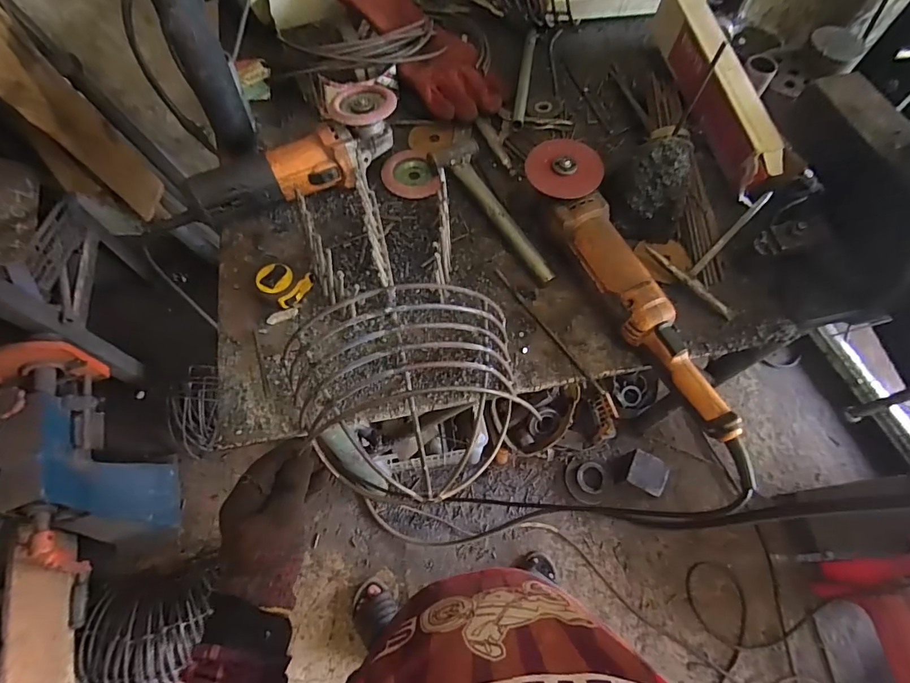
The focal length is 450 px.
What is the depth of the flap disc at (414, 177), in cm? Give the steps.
Opposite edges: (380, 175), (438, 175)
True span parallel to the image plane ≈ 8.2 cm
Apparent span = 438 − 380 = 58 px
Depth = focal length × true span / apparent span = 450 × 8.2 / 58 = 63.6 cm
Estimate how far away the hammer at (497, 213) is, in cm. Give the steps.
Opposite edges: (456, 140), (541, 283)
True span parallel to the image plane ≈ 21.8 cm
Apparent span = √((541 − 456)² + (283 − 140)²) = 166 px
Depth = focal length × true span / apparent span = 450 × 21.8 / 166 = 59.1 cm
